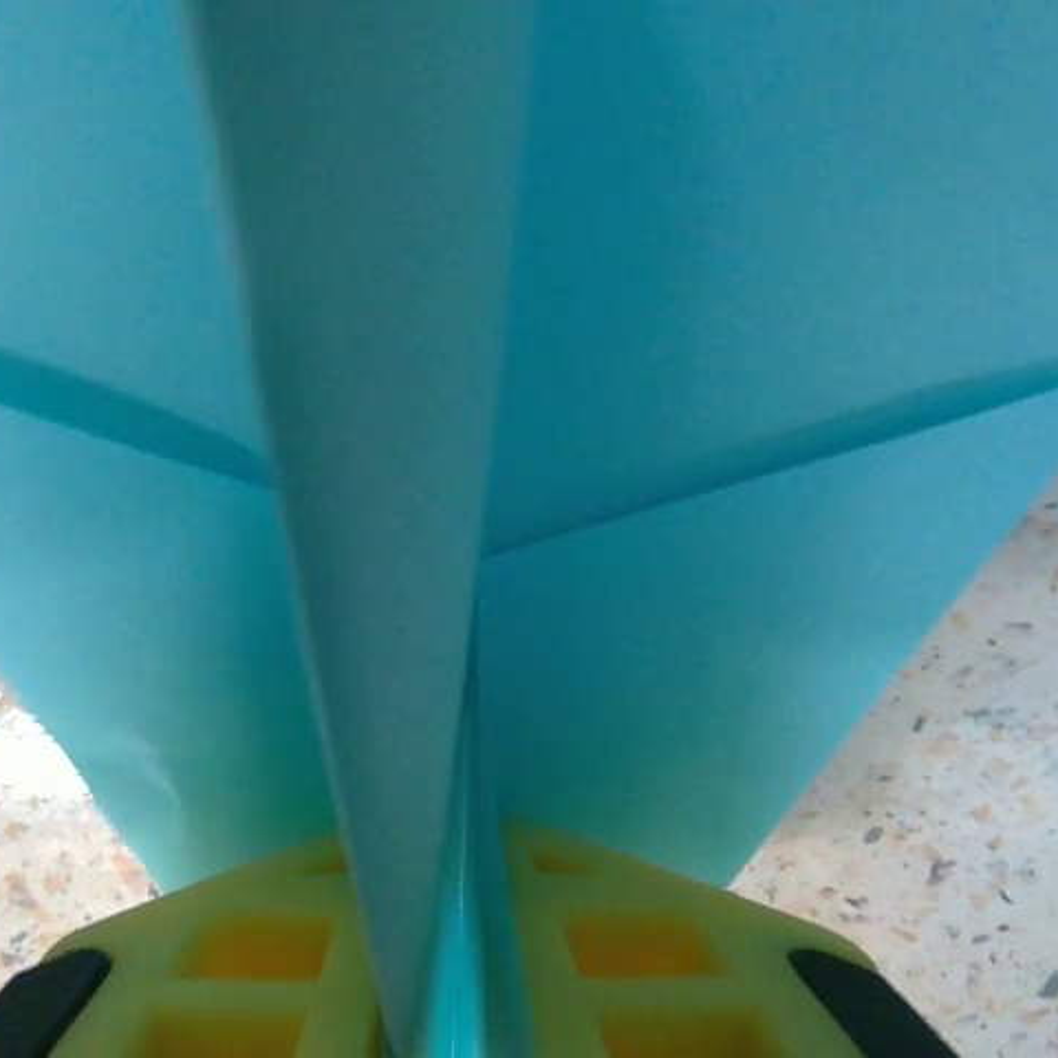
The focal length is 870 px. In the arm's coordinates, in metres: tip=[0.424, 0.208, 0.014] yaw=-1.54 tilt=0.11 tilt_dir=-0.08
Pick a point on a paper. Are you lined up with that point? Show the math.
Paper: pixel (287, 364)
Spot straight below the gripper: (443, 858)
Offset right in the image ≈ -0.011 m
Offset up in the image ≈ 0.054 m
Image right, in the arm's axes = (cos(yaw), sin(yaw)) = (cos(-1.54), sin(-1.54)) = (0.031, -1.000)
Image up, in the arm's axes = (-sin(yaw), cos(yaw)) = (1.000, 0.031)
Move = offset right · image right + offset up · image up = -0.011 · (0.031, -1.000) + 0.054 · (1.000, 0.031) = (0.054, 0.013) m
Target = tip + move = (0.424, 0.208) + (0.054, 0.013) = (0.478, 0.221) m
Distance to move = √(0.054² + 0.013²) = 0.056 m
Lined up (within 0.02 m)? 0.056 ≥ 0.02, so no
